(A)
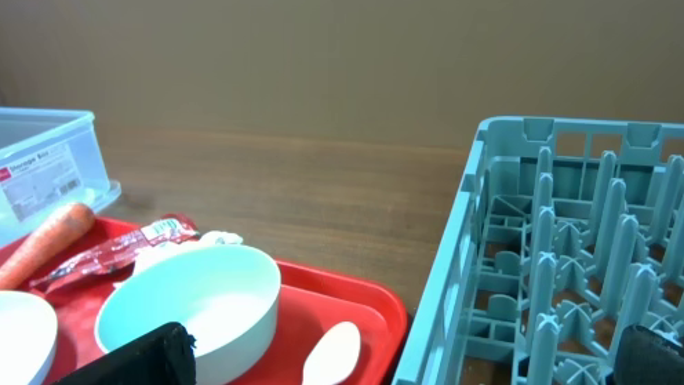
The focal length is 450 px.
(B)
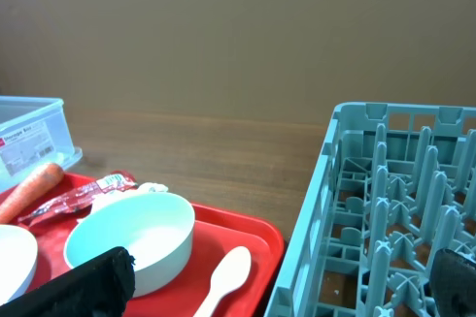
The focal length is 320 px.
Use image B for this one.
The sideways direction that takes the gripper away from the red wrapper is right.
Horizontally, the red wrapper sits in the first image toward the left.
